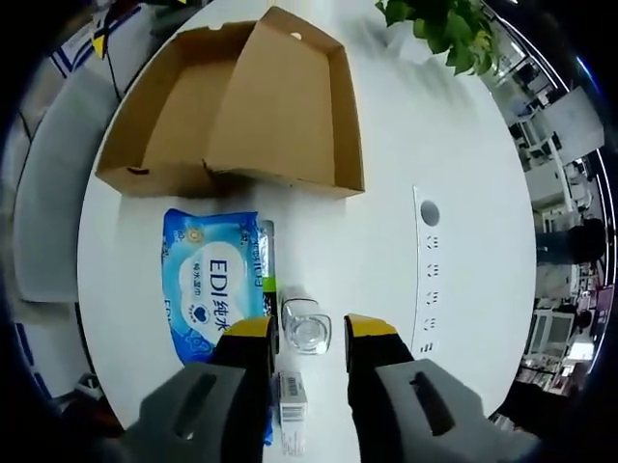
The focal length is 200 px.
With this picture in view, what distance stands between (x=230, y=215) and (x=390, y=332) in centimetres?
16.8

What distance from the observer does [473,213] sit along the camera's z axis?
0.295m

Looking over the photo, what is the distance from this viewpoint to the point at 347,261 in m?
0.242

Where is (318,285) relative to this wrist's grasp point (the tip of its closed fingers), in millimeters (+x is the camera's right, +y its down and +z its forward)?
(-2, 12, 104)

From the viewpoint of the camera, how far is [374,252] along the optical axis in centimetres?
24.9

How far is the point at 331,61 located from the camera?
0.270 metres

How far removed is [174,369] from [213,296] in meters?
0.156

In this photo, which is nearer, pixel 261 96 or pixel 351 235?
pixel 261 96

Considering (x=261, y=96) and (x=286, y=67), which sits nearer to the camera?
(x=261, y=96)

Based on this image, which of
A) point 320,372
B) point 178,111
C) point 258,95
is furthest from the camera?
point 178,111

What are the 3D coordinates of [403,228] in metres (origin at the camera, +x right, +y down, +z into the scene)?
(0.129, 0.000, 0.262)

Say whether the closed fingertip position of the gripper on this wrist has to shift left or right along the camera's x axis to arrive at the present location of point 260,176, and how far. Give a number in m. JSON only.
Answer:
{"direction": "left", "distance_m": 0.053}

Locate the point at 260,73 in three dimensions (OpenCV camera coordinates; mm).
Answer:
(-59, -185, 186)

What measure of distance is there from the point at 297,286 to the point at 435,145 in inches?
13.39

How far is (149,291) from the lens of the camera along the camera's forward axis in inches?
7.65

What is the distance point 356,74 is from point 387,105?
0.091 meters

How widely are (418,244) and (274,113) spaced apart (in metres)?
0.254

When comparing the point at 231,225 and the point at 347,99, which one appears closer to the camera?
the point at 231,225

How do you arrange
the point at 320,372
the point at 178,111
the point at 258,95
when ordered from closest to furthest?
the point at 258,95 < the point at 320,372 < the point at 178,111

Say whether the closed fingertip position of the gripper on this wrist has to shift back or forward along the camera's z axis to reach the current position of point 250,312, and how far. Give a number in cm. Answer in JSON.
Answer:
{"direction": "forward", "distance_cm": 5.4}

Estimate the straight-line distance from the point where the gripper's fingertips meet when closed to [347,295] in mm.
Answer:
116

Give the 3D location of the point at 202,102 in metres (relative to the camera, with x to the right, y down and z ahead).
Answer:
(-0.170, -0.198, 0.243)

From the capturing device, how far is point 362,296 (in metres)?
0.238

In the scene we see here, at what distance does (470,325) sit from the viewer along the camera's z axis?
25.9 cm

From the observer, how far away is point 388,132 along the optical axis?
0.287 m

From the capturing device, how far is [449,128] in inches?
12.74

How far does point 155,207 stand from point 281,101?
0.689 feet
